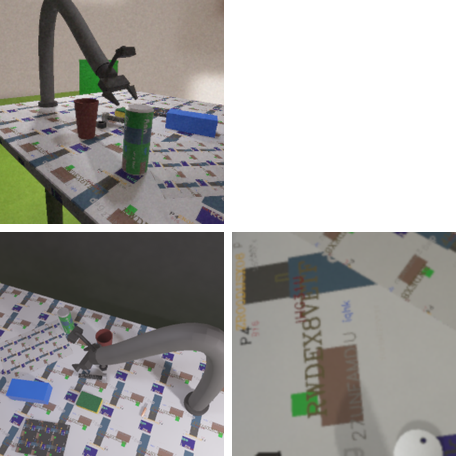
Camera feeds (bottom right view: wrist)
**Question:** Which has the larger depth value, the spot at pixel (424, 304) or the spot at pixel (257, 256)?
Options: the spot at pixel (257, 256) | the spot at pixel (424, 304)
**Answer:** the spot at pixel (257, 256)

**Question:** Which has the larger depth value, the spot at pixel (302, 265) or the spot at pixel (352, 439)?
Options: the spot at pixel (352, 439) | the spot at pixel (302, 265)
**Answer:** the spot at pixel (302, 265)

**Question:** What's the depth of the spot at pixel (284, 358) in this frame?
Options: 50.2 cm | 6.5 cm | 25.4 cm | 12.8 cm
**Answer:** 25.4 cm

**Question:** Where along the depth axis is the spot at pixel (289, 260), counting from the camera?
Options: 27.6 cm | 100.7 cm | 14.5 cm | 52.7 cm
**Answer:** 27.6 cm

